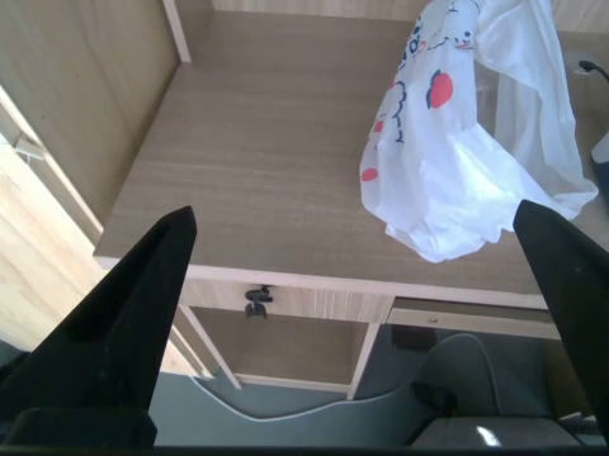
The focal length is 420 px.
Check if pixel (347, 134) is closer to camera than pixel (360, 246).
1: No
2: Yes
1
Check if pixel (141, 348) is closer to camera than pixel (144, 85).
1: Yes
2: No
1
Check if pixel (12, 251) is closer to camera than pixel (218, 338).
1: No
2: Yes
2
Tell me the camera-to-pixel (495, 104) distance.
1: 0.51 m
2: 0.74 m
1
